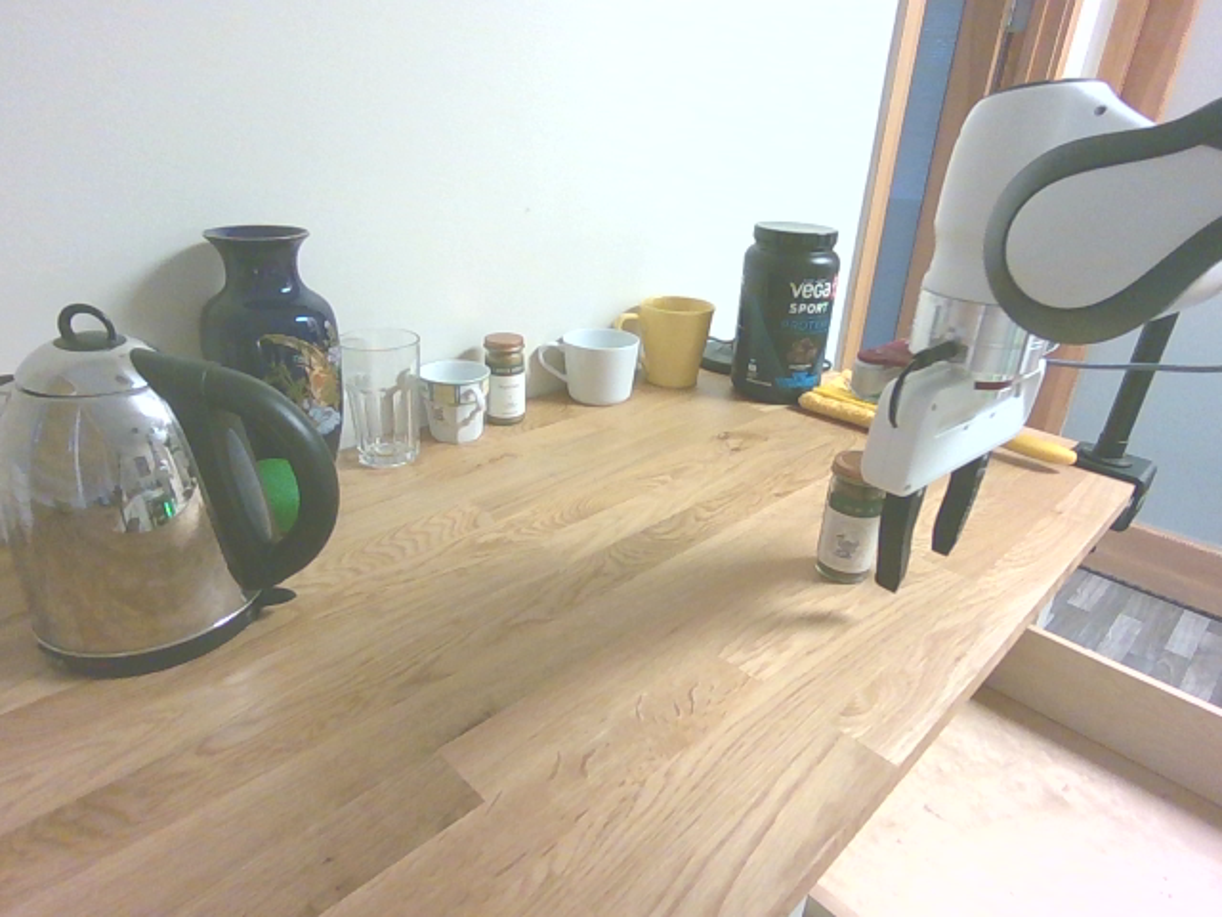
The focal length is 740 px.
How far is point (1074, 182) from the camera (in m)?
0.35
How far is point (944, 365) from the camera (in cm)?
50.0
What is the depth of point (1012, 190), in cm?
38.2
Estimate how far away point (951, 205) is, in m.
0.48
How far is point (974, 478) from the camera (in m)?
0.59
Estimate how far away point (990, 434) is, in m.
0.56
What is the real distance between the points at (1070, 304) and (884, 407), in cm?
14.0
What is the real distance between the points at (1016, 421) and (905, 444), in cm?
17.1
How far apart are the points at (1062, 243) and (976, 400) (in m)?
0.19
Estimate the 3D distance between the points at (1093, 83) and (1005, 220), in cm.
13.2
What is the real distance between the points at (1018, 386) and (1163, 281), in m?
0.24
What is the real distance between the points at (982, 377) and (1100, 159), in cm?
18.5
